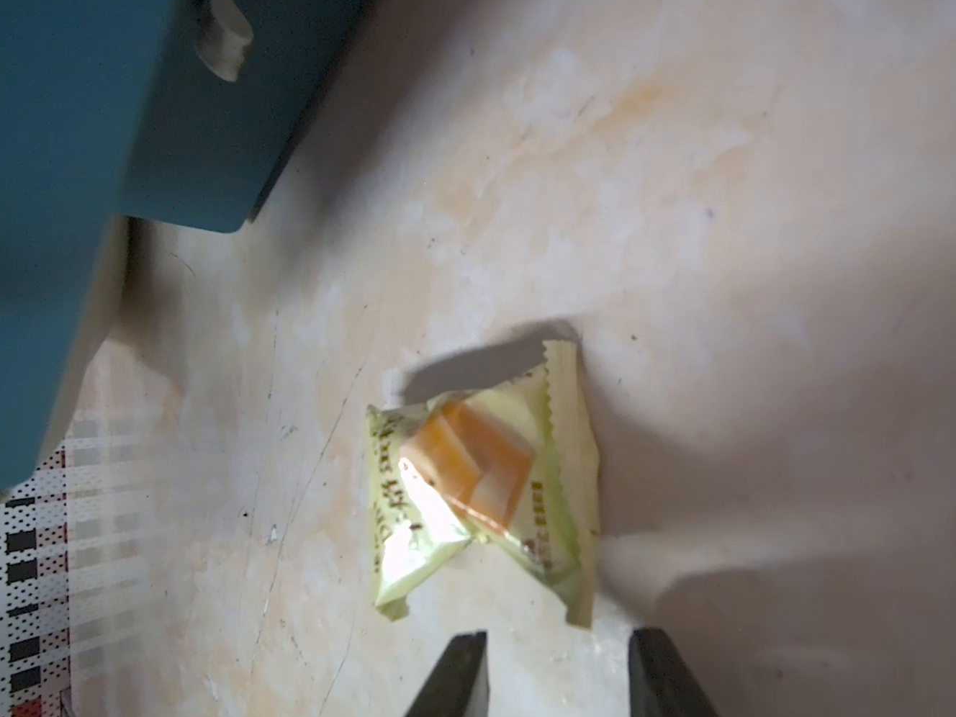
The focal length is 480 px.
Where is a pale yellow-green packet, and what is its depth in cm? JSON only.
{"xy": [482, 461], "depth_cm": 9.4}
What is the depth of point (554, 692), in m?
0.120
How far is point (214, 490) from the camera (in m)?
0.253
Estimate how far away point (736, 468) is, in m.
0.092
